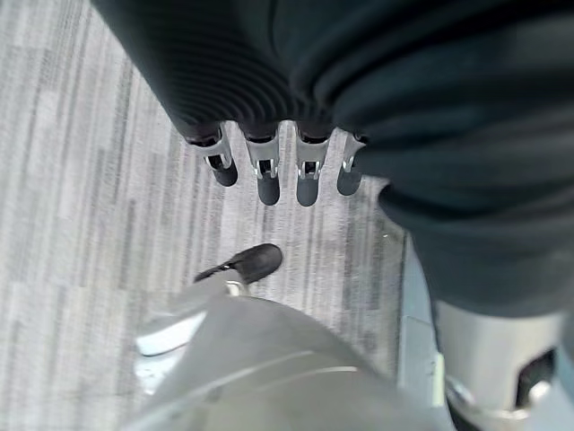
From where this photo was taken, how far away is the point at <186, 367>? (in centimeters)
Somewhere near 13.2 centimeters.

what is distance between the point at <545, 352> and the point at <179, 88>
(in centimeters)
My estimate is 11.2 centimeters.

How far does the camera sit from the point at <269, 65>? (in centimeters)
6.6 centimeters, roughly.

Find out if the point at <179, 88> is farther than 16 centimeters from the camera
no

